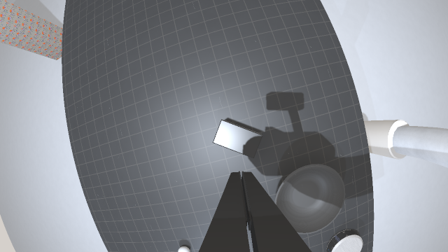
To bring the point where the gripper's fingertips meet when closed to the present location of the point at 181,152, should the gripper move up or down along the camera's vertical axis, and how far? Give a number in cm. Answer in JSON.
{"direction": "down", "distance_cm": 2.3}

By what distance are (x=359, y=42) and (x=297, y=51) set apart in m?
1.242

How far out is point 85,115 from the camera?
41.2 centimetres

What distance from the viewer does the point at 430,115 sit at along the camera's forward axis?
106.4 centimetres

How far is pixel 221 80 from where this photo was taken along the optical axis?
378mm

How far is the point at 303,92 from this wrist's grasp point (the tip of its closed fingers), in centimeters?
30.5

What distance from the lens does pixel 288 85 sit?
366 mm

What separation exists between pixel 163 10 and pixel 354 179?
1.858 feet

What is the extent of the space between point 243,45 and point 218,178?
0.874 feet

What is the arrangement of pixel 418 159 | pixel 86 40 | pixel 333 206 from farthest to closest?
pixel 418 159 → pixel 86 40 → pixel 333 206

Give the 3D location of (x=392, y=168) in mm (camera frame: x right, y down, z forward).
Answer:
(1302, 332, 1117)

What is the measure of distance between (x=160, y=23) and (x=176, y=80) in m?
0.145

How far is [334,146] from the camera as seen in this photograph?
35.7 cm

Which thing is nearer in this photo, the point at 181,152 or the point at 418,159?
the point at 181,152

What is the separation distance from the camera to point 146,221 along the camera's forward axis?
39.8 centimetres

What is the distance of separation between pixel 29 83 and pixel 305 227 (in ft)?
8.961

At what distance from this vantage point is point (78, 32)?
0.417 metres

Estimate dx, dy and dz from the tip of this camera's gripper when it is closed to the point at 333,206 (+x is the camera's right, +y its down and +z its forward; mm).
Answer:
(207, 132, 221)

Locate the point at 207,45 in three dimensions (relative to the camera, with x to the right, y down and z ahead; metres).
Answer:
(-0.033, -0.162, 0.380)

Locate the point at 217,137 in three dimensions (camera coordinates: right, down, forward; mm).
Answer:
(-10, 19, 329)

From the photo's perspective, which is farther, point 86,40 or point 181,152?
point 86,40

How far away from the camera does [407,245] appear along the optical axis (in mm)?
1078

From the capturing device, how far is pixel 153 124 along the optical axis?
39.2cm

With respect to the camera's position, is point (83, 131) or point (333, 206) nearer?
point (333, 206)

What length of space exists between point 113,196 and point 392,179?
173.9cm

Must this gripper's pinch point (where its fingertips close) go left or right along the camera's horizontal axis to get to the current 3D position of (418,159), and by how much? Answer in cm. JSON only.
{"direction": "right", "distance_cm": 163.4}

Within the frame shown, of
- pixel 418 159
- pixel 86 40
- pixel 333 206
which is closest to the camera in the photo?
pixel 333 206
